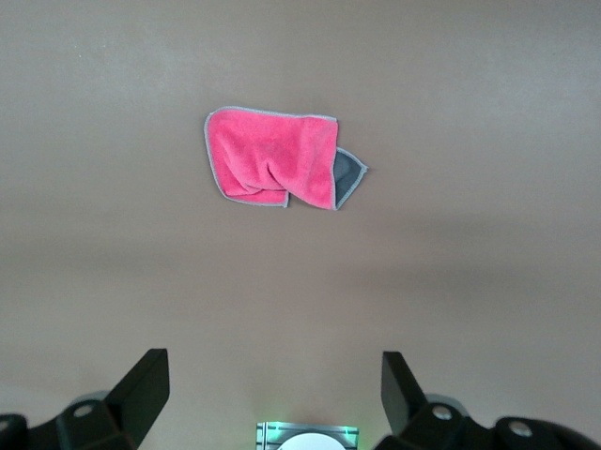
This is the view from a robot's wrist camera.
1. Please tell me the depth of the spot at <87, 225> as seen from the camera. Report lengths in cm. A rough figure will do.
The range from the camera to the spot at <87, 225> is 59 cm.
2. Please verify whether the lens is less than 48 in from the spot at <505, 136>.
yes
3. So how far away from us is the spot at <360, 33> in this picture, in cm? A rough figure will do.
The depth of the spot at <360, 33> is 51 cm.
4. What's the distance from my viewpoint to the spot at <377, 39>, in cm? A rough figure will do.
The depth of the spot at <377, 39> is 51 cm.
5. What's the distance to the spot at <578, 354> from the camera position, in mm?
The spot at <578, 354> sits 646 mm from the camera.
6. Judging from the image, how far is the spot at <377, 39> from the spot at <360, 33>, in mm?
The distance of the spot at <377, 39> from the spot at <360, 33> is about 26 mm.
